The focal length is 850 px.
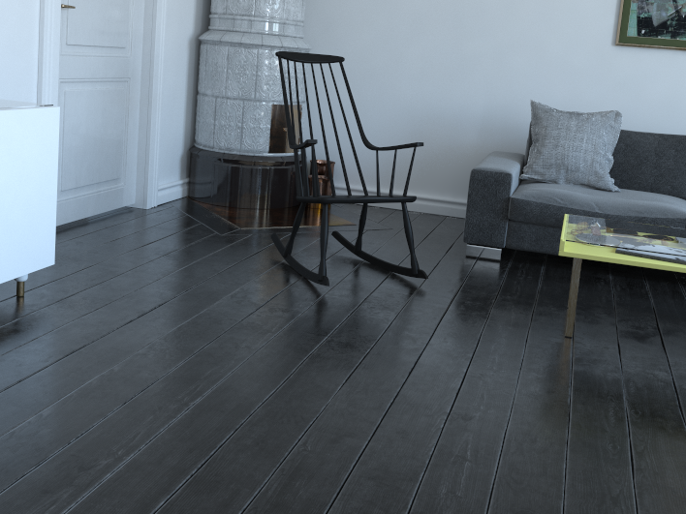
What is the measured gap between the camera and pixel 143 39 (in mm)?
4894

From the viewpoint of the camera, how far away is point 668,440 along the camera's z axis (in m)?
2.49

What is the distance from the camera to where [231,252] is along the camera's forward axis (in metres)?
4.26

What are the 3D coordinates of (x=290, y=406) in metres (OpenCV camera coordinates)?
(-0.15, 0.43, 2.54)

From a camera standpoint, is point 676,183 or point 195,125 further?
point 195,125

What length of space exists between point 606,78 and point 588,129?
0.67 m

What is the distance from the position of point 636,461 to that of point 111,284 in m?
2.18

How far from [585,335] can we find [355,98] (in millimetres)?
2842

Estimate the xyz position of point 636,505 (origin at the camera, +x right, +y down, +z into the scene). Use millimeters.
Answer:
(724, 612, 2146)

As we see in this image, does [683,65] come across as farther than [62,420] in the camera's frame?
Yes

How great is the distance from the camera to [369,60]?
563 cm

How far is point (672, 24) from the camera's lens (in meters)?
5.06

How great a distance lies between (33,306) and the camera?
322 cm

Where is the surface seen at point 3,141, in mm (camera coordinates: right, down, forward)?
(-1160, -396, 2939)

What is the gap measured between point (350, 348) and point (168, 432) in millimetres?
884

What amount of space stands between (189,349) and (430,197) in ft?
10.1

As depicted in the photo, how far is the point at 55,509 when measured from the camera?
1.93m

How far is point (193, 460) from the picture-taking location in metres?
2.18

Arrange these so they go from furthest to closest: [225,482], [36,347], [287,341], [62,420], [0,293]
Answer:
[0,293], [287,341], [36,347], [62,420], [225,482]

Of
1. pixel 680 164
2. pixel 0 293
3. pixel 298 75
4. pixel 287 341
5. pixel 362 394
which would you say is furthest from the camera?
pixel 298 75

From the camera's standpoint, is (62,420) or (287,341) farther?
(287,341)

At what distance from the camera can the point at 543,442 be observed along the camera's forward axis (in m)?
2.42

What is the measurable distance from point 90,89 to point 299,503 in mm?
3102
